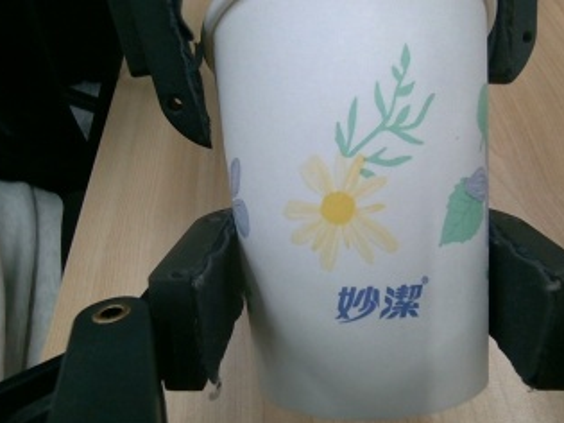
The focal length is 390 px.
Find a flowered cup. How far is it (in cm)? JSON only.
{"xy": [351, 76], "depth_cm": 6.8}
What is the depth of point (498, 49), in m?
0.107
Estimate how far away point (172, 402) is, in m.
0.173
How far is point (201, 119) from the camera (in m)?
0.092
